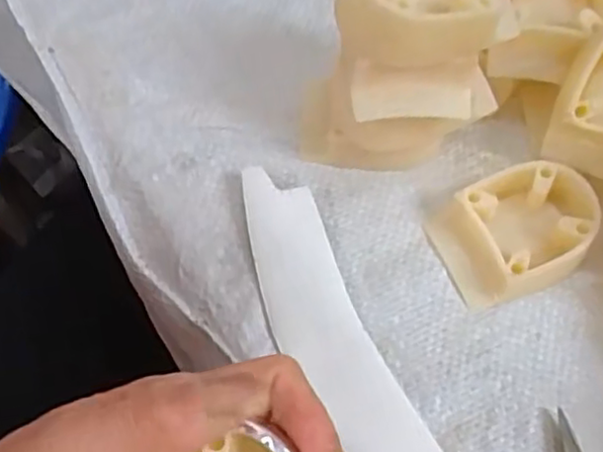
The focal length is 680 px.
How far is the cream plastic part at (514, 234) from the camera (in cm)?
27.3
